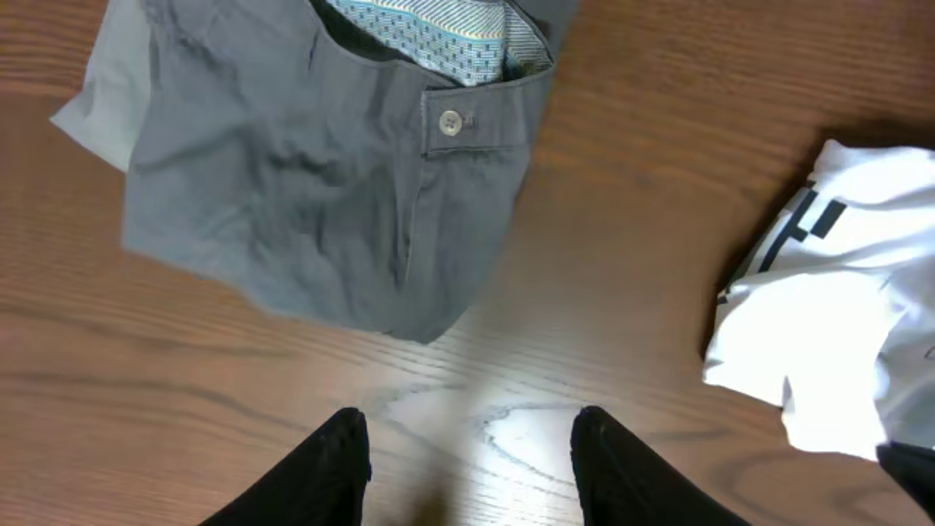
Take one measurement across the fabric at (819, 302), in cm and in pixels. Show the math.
Physical size ~ 22.2 cm
Opposite edges: (819, 158), (819, 450)
Apparent size = 450 - 158 = 292 px
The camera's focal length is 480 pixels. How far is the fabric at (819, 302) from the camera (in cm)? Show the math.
Distance from the camera = focal length * physical size / apparent size = 480 * 22.2 / 292 = 36.5 cm
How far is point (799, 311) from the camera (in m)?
0.340
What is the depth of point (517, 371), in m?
0.394
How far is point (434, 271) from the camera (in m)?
0.317
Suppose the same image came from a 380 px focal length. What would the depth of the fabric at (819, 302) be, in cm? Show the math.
Distance from the camera = focal length * physical size / apparent size = 380 * 22.2 / 292 = 28.9 cm
